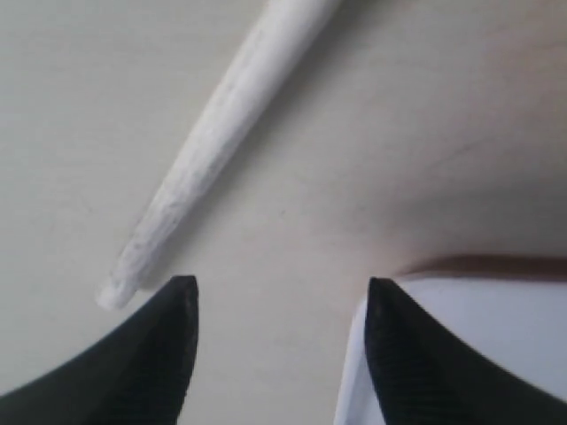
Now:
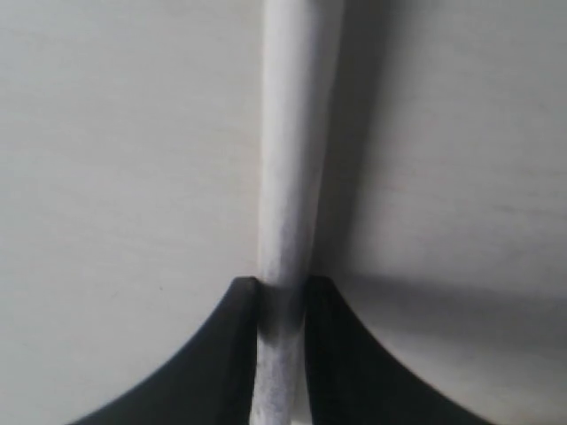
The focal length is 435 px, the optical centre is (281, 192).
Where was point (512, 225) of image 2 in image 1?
[359, 75]
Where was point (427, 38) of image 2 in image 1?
out of view
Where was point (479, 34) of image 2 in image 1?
out of view
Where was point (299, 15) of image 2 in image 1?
out of view
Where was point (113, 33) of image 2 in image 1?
out of view
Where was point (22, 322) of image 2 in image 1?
out of view
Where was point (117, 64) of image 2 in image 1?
out of view
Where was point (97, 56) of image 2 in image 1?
out of view
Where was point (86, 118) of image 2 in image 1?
out of view
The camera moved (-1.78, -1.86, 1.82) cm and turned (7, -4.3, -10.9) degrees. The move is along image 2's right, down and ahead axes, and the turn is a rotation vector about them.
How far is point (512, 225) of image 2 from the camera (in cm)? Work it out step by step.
Match in image 1: (359, 75)
Lens distortion: small
With the camera's turn undone = (359, 75) rotated by (-7, 4.3, 10.9) degrees = (407, 148)
Shift in x = 407 − 512 = -105 px
Pixels from centre = 407 − 281 = 126 px
Depth = (focal length × move right − pixels from centre × move ahead) / shift = (435 × (-1.78) − 126 × 1.82) / (-105) = (-774.3 − 229.32) / (-105) = -1003.62 / (-105) = 9.6 cm
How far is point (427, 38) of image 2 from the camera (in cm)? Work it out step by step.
Match in image 1: out of view, so can't triangulate
Depth ≈ 8.0 cm
